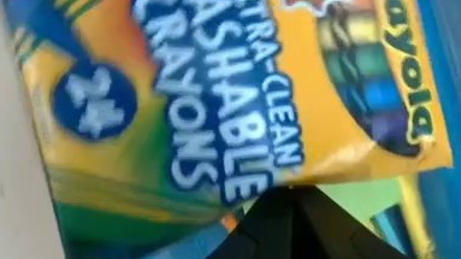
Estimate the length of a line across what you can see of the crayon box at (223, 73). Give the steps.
Real size ≈ 8.9 cm
Edges: (34, 118), (417, 28)
Size in pixels = √((417 - 34)² + (118 - 28)²) = 393 px
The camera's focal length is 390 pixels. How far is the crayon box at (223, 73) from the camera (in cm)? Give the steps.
Depth = focal length × real size / size in pixels = 390 × 8.9 / 393 = 8.8 cm
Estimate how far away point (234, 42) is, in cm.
8.4
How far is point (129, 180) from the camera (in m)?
0.08
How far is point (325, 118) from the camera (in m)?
0.09
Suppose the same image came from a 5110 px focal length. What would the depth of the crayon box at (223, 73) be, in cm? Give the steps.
Depth = focal length × real size / size in pixels = 5110 × 8.9 / 393 = 115.7 cm
